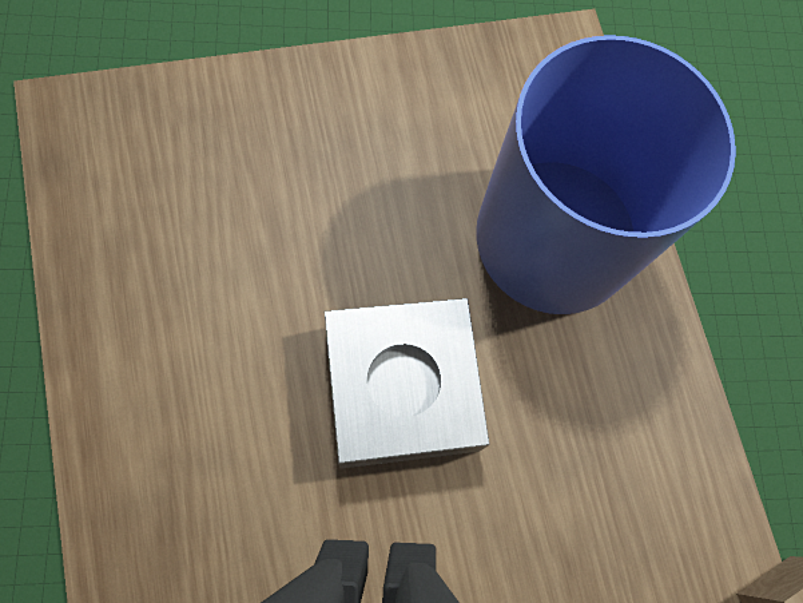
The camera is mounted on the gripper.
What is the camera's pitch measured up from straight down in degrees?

19

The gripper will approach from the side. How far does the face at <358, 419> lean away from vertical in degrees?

90

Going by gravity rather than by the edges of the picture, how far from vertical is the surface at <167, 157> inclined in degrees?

90

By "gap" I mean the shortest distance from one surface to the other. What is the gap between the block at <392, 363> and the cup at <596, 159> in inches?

1

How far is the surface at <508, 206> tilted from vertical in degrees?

1

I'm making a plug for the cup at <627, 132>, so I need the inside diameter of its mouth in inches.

3

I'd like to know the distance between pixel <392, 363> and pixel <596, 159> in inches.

6

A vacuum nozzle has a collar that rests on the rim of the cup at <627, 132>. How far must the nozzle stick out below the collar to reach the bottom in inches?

4

